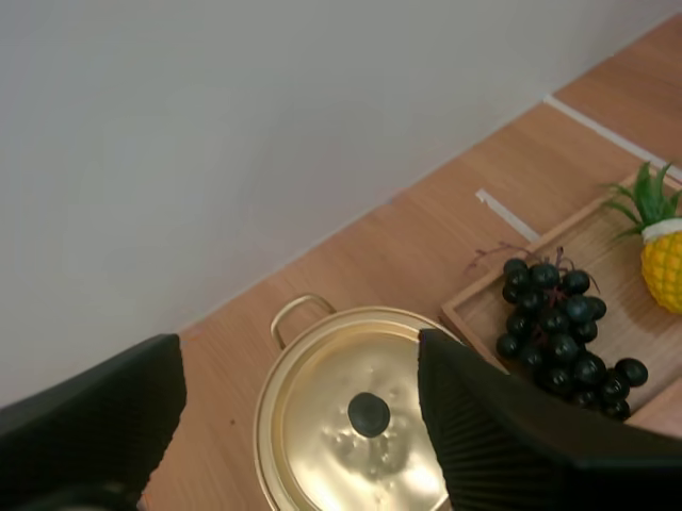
Quick one: depth of the surface at (65, 139), in inches?
Answer:
Along the camera's viewing axis, the surface at (65, 139) is 10 inches out.
Roughly how far is the surface at (508, 471) from the surface at (65, 139) in the actual scene, in inches?
Answer:
The distance of the surface at (508, 471) from the surface at (65, 139) is about 11 inches.
Which is more close to camera, the surface at (104, 244) or the surface at (508, 471)?
Answer:
Of the surface at (508, 471) and the surface at (104, 244), the one nearer the lens is the surface at (508, 471).
Depth to the surface at (457, 197), please. (in inches)
Answer:
The surface at (457, 197) is at a depth of 18 inches.
